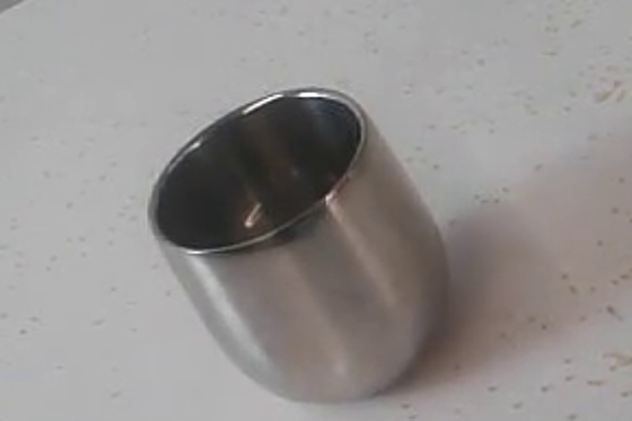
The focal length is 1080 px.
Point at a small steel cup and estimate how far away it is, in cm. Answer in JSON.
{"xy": [291, 223], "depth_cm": 27.6}
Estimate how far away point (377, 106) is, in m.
0.44
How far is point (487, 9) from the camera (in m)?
0.46
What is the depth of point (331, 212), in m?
0.28
